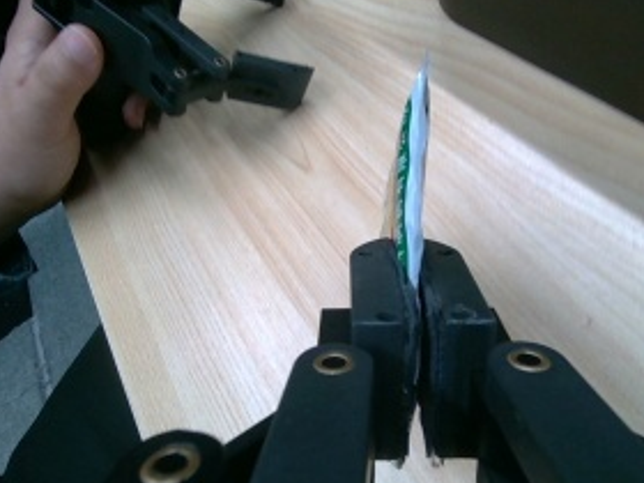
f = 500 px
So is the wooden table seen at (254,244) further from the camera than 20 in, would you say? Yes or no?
No.
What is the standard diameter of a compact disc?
12 centimetres
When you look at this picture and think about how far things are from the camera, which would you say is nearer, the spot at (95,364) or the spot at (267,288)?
spot at (267,288)
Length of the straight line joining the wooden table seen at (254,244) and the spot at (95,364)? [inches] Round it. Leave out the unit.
7
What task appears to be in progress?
Gripping and holding a thin, flat item
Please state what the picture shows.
The picture shows a black gripper grasping a thin white and green item over a light wooden table, with a hand holding another black device nearby.
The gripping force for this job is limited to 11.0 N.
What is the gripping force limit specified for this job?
11.0 N
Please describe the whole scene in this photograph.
A black gripper holds a thin, flat item with white and green colouring upright between its jaws, above a light wooden surface. At the upper left, a person's hand holds another black mechanical device. A grey floor is visible at the lower left, and a dark object occupies the upper right corner.
